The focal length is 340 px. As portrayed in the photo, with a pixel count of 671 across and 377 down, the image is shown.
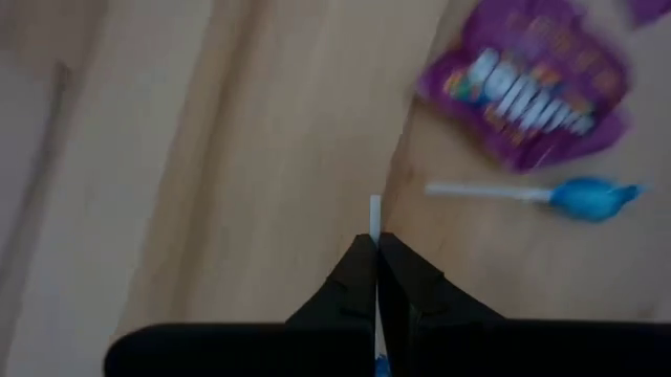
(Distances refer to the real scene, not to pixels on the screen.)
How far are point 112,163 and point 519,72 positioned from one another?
6.80 inches

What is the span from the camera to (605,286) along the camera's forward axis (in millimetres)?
154

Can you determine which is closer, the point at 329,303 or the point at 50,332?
the point at 329,303

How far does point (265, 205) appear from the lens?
14.7 cm

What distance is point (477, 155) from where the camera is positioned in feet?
0.485

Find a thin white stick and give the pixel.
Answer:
(374, 218)

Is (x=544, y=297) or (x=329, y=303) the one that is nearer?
(x=329, y=303)

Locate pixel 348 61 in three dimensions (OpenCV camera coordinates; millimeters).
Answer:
(5, -55, 143)

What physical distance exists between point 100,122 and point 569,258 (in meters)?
0.215

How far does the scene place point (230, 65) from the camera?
0.142 meters

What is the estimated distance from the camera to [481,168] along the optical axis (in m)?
0.148

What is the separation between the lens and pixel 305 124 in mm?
145

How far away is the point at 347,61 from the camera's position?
143 mm

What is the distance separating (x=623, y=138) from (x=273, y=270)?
6.54 inches

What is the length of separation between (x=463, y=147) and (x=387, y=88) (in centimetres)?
4.2

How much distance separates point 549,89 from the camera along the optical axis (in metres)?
0.136

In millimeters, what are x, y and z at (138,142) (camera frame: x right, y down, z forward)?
(-84, -21, 143)
